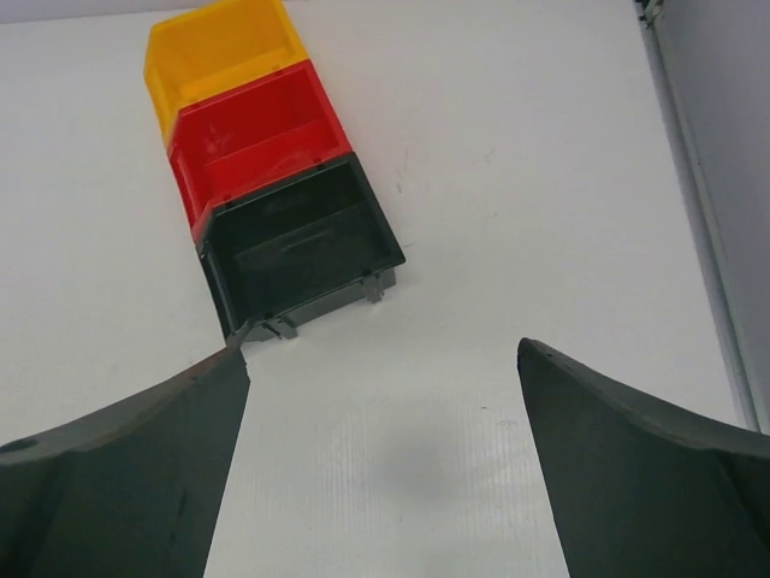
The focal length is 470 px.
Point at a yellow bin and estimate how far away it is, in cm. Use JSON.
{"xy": [223, 45], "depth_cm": 53.6}
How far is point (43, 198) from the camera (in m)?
0.525
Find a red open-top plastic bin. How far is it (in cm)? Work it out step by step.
Pixel: (268, 129)
Endpoints: (177, 180), (331, 106)
Size in pixels = sqrt((331 - 177)**2 + (180 - 106)**2) = 171 px
True size ~ 17.5 cm
Distance = focal length * true size / size in pixels = 470 * 17.5 / 171 = 48.1 cm
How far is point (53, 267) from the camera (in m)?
0.497
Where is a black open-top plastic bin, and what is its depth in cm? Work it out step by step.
Pixel: (303, 247)
Endpoints: (211, 290), (384, 217)
Size in pixels = sqrt((384 - 211)**2 + (290 - 217)**2) = 188 px
True size ~ 17.6 cm
Distance = focal length * true size / size in pixels = 470 * 17.6 / 188 = 44.0 cm
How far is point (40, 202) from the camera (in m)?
0.523
